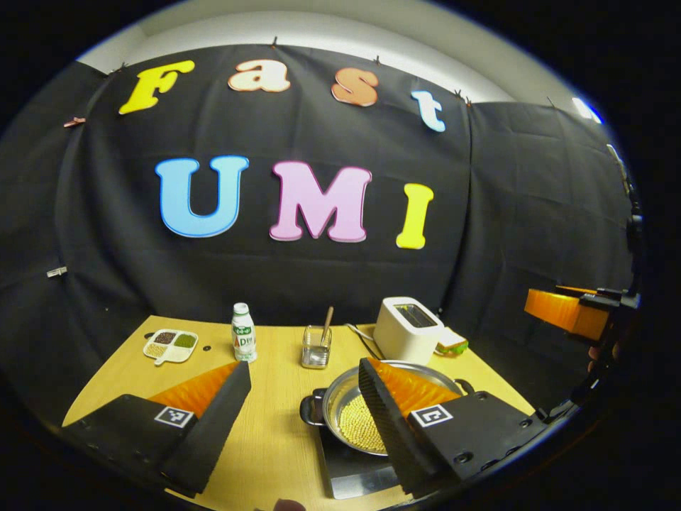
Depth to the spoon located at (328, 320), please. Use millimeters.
approximately 617mm
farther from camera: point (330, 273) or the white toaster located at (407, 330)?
point (330, 273)
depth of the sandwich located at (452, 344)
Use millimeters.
approximately 609mm
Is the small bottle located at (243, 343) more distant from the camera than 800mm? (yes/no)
no
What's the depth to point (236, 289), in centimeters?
approximately 74.2cm
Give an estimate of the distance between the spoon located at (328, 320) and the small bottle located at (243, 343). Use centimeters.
approximately 24.6cm
